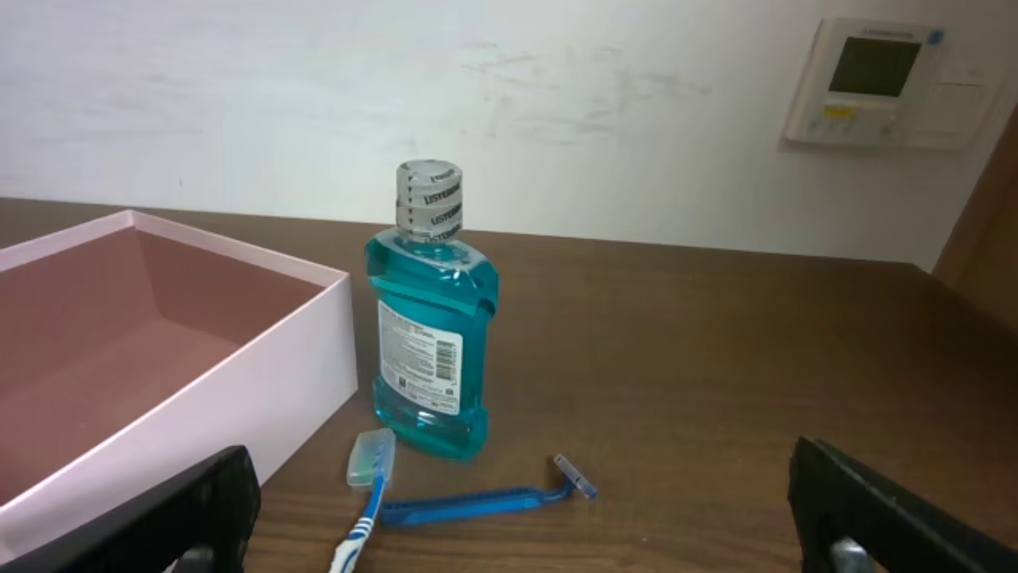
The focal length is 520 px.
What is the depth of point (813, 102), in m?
0.554
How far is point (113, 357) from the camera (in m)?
0.366
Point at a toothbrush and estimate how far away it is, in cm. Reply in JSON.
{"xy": [373, 456], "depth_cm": 30.1}
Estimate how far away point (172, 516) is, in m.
0.072
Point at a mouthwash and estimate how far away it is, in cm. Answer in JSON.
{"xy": [433, 277], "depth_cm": 25.3}
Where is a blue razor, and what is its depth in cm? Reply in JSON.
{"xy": [404, 514], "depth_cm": 26.9}
